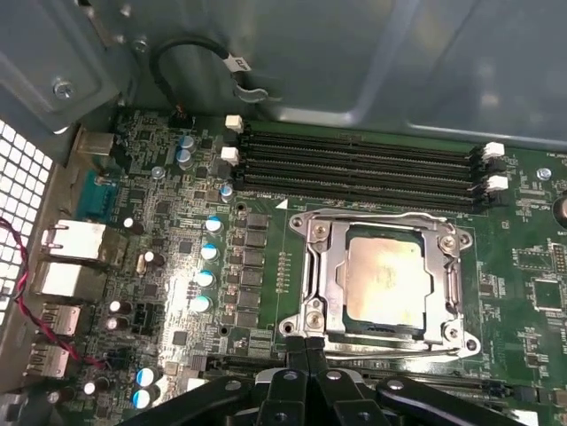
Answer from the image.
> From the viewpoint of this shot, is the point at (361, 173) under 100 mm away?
No.
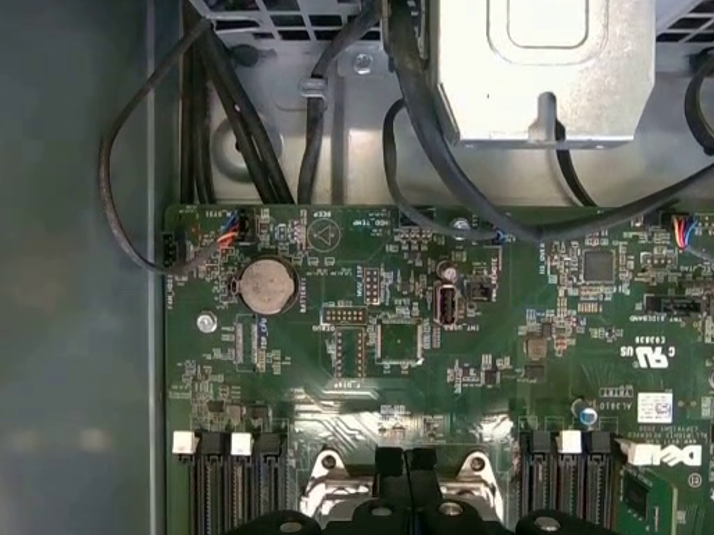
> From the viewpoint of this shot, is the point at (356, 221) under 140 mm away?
No.
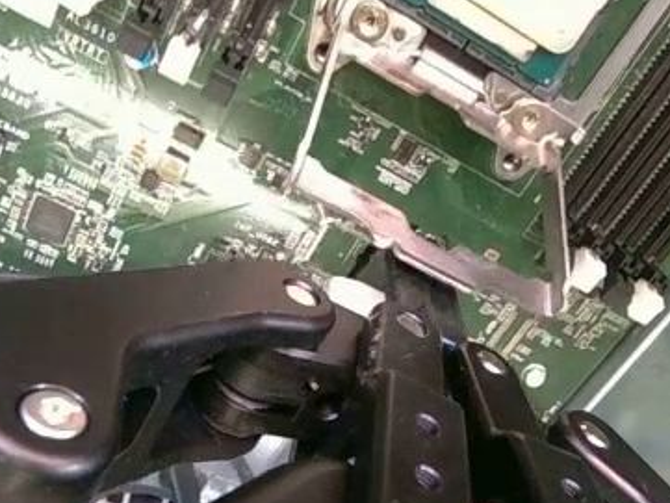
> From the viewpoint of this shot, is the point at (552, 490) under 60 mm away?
No.
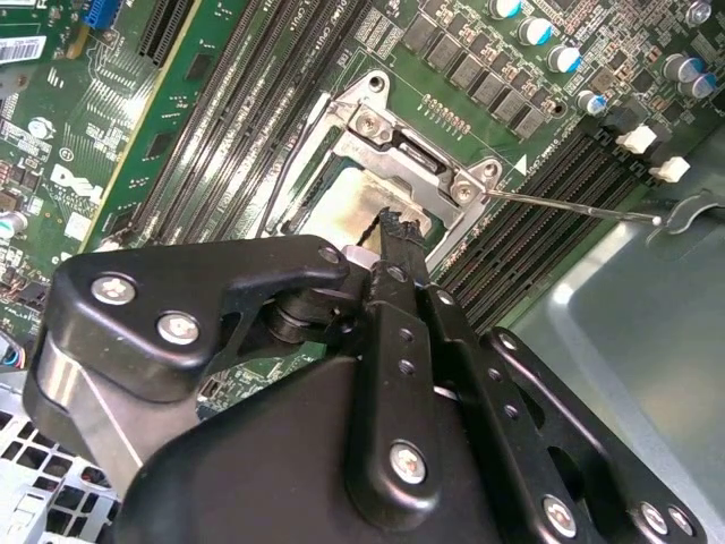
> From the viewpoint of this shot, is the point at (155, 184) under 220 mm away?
Yes.
